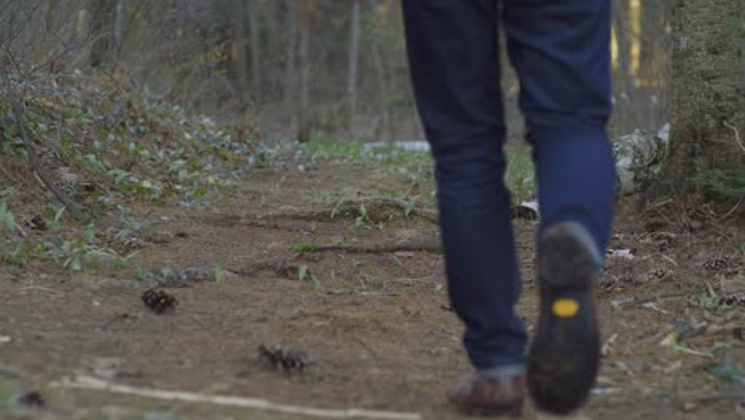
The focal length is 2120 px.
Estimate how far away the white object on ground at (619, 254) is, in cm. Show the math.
Edge pixels: (606, 254), (635, 256)
Real size ~ 11.9 cm
Apparent size = sqrt((635 - 606)**2 + (256 - 254)**2) = 29 px
Distance = focal length * real size / apparent size = 2120 * 11.9 / 29 = 869.9 cm
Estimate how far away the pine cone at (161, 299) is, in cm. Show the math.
Edge pixels: (141, 301), (177, 301)
Real size ~ 10.8 cm
Apparent size = 177 - 141 = 36 px
Distance = focal length * real size / apparent size = 2120 * 10.8 / 36 = 636.0 cm
